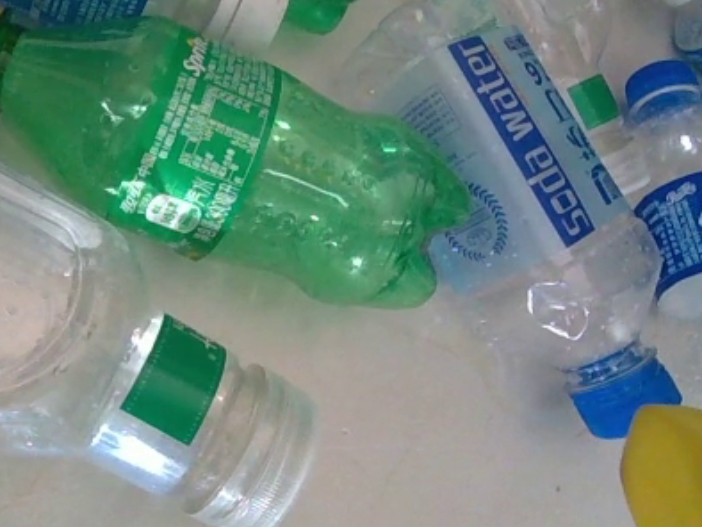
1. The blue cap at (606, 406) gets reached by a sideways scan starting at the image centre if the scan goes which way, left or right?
right
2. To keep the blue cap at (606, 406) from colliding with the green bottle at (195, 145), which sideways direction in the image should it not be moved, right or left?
left
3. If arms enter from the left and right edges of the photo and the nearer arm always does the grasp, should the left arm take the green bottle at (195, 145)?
yes
